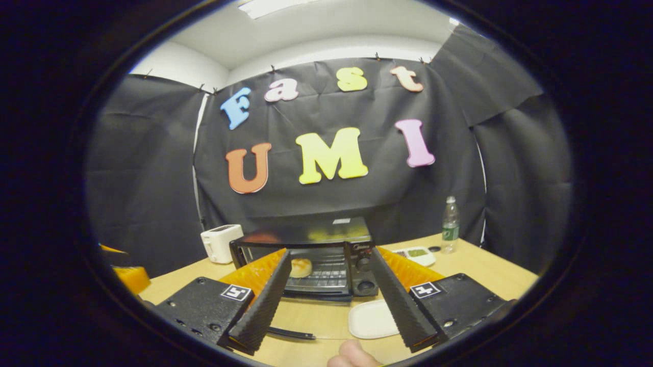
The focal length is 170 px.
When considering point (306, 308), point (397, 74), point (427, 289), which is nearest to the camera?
point (427, 289)

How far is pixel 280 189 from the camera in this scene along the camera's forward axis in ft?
2.741

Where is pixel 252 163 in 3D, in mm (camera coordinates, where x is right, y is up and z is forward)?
(-435, 148, 866)

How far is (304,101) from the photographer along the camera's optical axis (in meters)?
0.863

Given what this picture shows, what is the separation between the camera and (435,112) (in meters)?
0.743

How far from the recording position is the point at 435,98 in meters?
0.745

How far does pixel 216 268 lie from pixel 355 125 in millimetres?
1043

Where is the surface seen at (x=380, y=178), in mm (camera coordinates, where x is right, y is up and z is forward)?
(261, 44, 779)

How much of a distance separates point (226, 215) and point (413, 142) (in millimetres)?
1176

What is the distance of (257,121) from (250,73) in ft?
2.112

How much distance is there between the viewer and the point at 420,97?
766 millimetres

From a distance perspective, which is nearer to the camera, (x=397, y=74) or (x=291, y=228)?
(x=291, y=228)

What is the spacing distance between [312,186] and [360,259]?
575 millimetres

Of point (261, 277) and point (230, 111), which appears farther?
point (230, 111)

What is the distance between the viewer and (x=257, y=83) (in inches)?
35.84

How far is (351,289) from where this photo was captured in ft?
0.973

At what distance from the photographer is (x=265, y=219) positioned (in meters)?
0.832

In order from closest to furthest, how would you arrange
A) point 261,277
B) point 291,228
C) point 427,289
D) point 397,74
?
point 427,289 → point 261,277 → point 291,228 → point 397,74

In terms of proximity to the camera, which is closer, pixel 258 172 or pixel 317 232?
pixel 317 232

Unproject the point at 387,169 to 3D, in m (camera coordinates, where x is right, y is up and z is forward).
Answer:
(0.297, 0.093, 0.776)

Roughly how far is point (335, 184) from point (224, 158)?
29.11 inches

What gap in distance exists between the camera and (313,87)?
0.872 metres

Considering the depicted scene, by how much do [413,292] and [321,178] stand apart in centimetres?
77.0
